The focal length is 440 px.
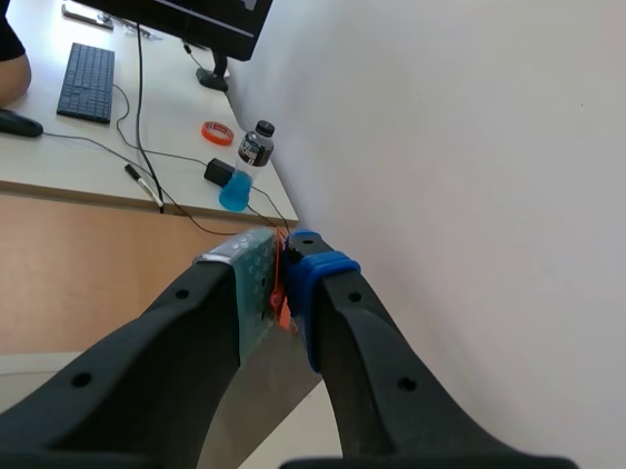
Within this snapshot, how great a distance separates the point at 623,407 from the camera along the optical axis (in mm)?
506

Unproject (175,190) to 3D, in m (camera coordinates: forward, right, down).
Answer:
(0.972, -0.306, -0.097)

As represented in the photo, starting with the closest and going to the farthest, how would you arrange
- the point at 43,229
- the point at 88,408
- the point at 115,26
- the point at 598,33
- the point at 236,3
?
the point at 88,408 < the point at 598,33 < the point at 43,229 < the point at 236,3 < the point at 115,26

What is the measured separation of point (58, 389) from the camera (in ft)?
0.201

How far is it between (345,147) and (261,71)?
0.576 meters

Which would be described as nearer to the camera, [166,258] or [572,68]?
[572,68]

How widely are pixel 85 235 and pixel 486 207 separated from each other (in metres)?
0.691

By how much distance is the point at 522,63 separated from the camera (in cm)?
64.7

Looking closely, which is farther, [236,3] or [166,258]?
[236,3]

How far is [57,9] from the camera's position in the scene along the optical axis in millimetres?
1384

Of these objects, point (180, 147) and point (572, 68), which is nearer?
point (572, 68)

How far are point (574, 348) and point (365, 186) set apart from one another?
515 millimetres

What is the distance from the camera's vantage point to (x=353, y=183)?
38.47 inches

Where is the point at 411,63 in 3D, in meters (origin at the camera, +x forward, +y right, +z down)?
(0.844, 0.194, -0.334)

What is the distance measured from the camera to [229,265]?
10.1 cm

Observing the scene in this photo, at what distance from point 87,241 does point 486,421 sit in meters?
0.730

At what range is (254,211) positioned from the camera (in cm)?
105.0

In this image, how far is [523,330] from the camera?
621 mm

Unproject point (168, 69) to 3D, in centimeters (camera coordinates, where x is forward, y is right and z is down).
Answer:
(141.6, -46.9, -53.6)

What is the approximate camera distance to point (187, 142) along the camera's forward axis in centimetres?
114.4

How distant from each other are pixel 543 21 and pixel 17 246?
88.4 centimetres

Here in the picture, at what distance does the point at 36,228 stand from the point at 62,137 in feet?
0.938

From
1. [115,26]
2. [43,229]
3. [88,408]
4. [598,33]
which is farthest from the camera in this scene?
[115,26]
